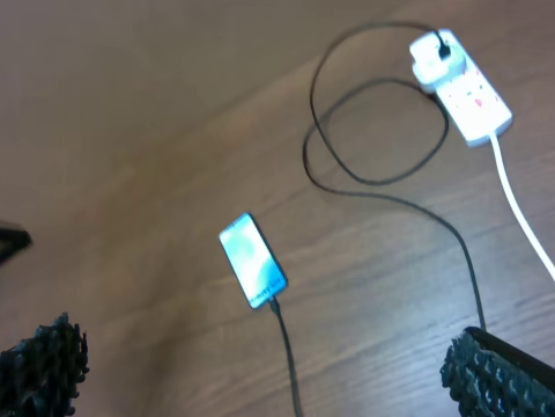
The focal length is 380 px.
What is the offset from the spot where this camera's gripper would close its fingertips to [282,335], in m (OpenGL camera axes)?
(0.009, -0.157, -0.474)

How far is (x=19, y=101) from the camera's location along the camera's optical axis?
72.1 centimetres

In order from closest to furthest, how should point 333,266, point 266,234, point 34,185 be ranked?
1. point 333,266
2. point 266,234
3. point 34,185

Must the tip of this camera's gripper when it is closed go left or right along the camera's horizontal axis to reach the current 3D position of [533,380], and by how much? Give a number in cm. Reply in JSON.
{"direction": "right", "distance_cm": 4.8}

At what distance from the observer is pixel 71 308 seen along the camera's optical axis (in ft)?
2.744

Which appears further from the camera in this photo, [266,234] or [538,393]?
[266,234]

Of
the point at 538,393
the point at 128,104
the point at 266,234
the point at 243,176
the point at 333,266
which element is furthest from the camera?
the point at 128,104

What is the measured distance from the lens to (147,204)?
0.836 m

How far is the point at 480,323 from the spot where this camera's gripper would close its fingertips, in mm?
443

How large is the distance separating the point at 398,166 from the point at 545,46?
0.260 metres

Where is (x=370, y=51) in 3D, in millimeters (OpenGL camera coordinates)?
(169, 284, -679)

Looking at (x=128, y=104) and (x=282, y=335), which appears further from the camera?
(x=128, y=104)

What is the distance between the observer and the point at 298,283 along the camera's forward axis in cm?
58.6

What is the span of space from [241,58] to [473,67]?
409mm

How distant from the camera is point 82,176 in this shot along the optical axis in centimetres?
93.7

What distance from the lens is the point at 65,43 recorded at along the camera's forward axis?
64.1 cm

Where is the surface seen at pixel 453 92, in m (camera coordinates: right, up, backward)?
(0.257, 0.169, -0.545)

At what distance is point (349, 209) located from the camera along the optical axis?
58.9 centimetres

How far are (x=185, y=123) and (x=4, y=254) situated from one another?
1.743 feet

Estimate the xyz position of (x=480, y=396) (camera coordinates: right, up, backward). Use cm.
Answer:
(4.7, -4.3, -8.6)

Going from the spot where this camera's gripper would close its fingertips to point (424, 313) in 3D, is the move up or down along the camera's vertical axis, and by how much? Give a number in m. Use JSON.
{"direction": "down", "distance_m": 0.100}

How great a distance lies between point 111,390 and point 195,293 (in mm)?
248

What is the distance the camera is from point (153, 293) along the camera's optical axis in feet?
2.394

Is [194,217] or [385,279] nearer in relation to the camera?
[385,279]

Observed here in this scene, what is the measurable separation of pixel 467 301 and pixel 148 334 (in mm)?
545

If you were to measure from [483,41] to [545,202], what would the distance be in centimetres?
27.8

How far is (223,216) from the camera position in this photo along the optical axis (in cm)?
71.3
